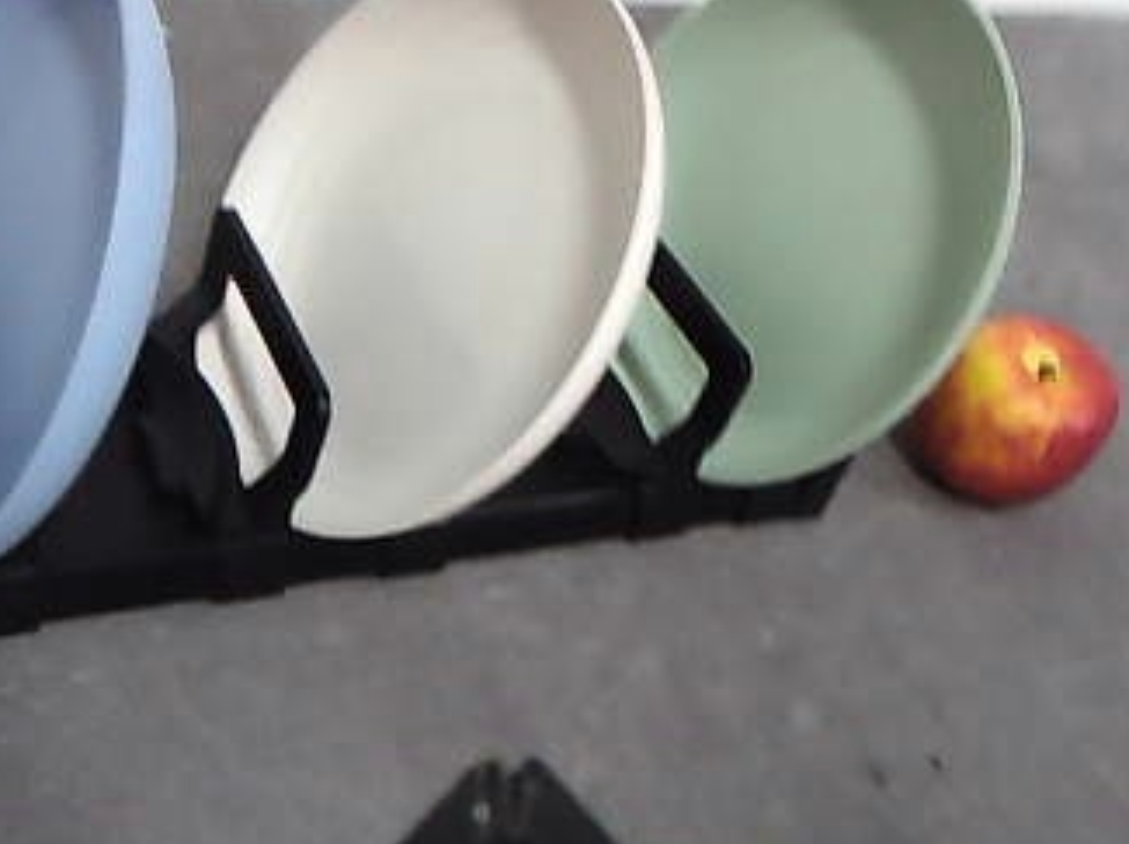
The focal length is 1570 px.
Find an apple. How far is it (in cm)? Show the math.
Pixel: (1023, 408)
Edge pixels: (959, 491), (1078, 337)
Apparent size = sqrt((1078 - 959)^2 + (491 - 337)^2) = 195 px
Physical size ≈ 7.7 cm
Distance = focal length * physical size / apparent size = 1570 * 7.7 / 195 = 62.0 cm
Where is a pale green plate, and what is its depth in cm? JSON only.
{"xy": [838, 92], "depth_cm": 58.5}
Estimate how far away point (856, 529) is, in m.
0.62
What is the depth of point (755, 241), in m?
0.60
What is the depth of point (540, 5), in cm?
51.5
